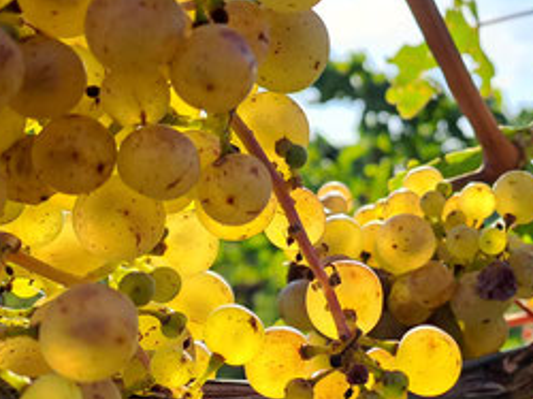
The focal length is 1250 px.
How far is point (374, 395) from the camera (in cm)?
19.8
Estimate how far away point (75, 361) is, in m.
0.17
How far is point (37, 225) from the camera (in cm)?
19.8
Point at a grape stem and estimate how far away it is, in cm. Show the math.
Location: (297, 229)
Endpoints: (235, 116), (350, 340)
Apparent size = sqrt((350 - 235)^2 + (340 - 116)^2) = 252 px
Real size: about 4.1 cm
Depth = focal length * real size / apparent size = 1250 * 4.1 / 252 = 20.3 cm
